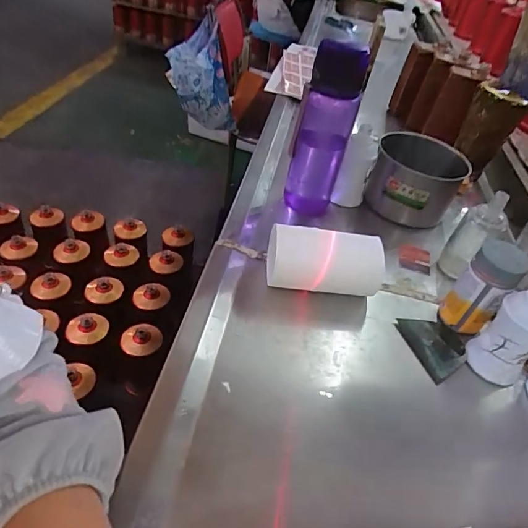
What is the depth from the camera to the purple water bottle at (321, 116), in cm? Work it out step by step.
Edges: (346, 41), (304, 215)
Actual span parallel to the image plane ~ 24.7 cm
Span in the image = sqrt((346 - 304)**2 + (215 - 41)**2) = 179 px
Focal length ~ 440 px
Depth = focal length * actual span / span in the image = 440 * 24.7 / 179 = 60.7 cm
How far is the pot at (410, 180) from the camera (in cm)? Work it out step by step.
Edges: (379, 145), (470, 175)
Actual span parallel to the image plane ~ 14.9 cm
Span in the image = sqrt((470 - 379)**2 + (175 - 145)**2) = 96 px
Depth = focal length * actual span / span in the image = 440 * 14.9 / 96 = 68.3 cm
